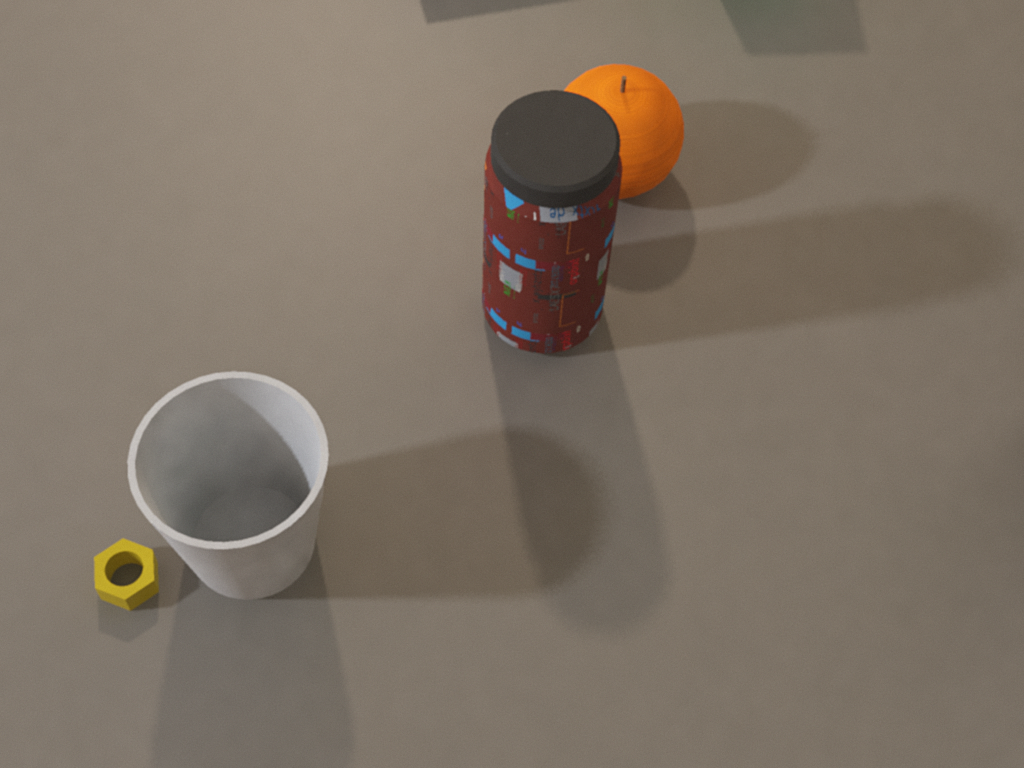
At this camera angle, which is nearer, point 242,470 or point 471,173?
point 242,470

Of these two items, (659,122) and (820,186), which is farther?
(820,186)

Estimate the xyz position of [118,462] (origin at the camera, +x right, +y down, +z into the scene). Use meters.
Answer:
(-0.184, 0.037, 0.735)

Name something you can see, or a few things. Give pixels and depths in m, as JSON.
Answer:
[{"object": "cup", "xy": [233, 479], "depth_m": 0.719}]

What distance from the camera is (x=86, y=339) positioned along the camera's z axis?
30.23 inches

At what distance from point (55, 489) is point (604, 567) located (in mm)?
256

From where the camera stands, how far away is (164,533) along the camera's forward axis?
62.9 centimetres

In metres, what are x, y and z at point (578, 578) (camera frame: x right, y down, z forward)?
(0.030, 0.088, 0.712)

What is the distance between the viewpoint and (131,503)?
2.378 ft

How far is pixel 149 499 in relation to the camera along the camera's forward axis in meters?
0.651

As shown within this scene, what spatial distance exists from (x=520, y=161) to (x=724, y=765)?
0.889ft

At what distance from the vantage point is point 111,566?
0.702 m

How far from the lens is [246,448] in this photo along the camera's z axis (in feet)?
2.306

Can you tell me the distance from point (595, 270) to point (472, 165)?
0.140 meters

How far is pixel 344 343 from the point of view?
771mm

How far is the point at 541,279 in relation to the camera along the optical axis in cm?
70.8

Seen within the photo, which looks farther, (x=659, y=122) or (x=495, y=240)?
(x=659, y=122)

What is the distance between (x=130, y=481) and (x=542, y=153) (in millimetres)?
218
